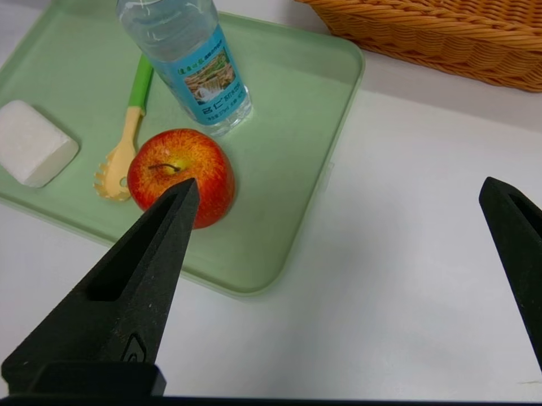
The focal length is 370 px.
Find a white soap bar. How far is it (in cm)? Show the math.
Location: (34, 150)
Edges: (4, 167), (48, 120)
Size in pixels = √((48 − 4)² + (167 − 120)²) = 64 px
True size ≈ 5.8 cm
Distance from the camera = focal length × true size / size in pixels = 370 × 5.8 / 64 = 33.5 cm
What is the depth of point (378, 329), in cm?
28.2
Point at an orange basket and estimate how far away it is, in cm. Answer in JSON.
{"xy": [523, 44], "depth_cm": 26.0}
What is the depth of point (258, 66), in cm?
37.8
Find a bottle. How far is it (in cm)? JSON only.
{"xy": [171, 27], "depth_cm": 23.9}
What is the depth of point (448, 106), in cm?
34.3
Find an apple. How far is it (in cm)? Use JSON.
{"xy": [179, 155], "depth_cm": 27.5}
